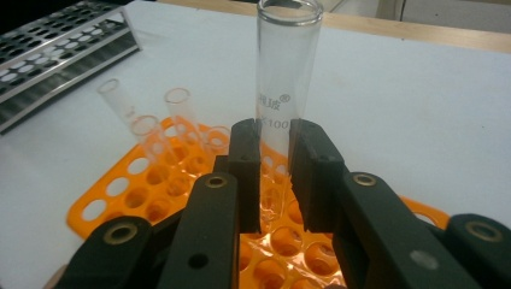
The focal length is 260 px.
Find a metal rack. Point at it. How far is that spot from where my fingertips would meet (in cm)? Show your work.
Where the fingertips would meet: at (275, 159), depth ≈ 11.2 cm
Metal rack: at (66, 45), depth ≈ 37.9 cm
Ahead = object depth − fingertip depth = 37.9 − 11.2 = 26.7 cm
Right of the fingertips ≈ -28.3 cm
Down from the fingertips ≈ -15.1 cm
Total distance = √(ahead² + right² + down²) = √(26.7² + (-28.3)² + (-15.1)²) = 41.7 cm
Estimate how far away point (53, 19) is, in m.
0.393
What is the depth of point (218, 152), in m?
0.214
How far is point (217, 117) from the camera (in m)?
0.316
